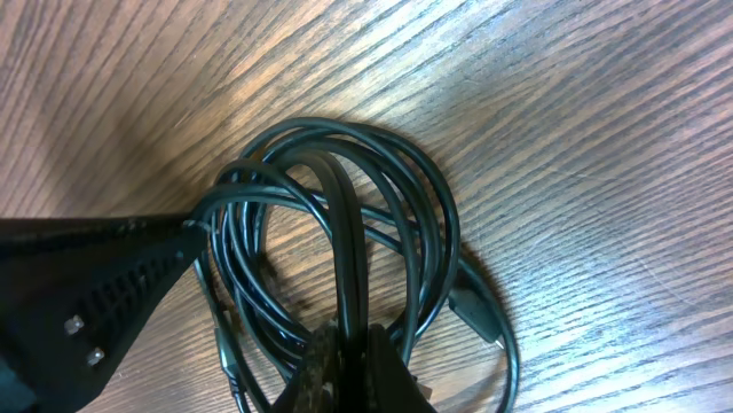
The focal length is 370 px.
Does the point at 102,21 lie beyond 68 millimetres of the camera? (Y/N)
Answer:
Y.
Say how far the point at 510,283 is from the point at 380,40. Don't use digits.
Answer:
One hundred five millimetres.
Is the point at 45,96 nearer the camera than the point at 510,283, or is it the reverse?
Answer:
The point at 510,283.
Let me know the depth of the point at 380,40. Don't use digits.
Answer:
One hundred thirty-four millimetres.
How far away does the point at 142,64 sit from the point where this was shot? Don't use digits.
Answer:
One hundred seventy millimetres.
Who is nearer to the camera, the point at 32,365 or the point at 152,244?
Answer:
The point at 32,365.
